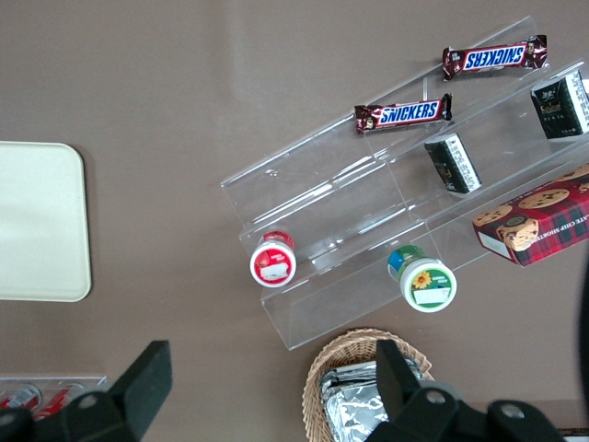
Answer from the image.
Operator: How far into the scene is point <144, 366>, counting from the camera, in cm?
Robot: 11.8 centimeters
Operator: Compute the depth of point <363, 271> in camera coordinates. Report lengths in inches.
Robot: 20.2 inches
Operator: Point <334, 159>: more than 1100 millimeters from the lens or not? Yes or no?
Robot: No
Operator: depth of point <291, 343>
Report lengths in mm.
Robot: 504 millimeters
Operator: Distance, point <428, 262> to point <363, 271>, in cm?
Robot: 16.9 centimeters
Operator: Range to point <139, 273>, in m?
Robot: 0.602 meters
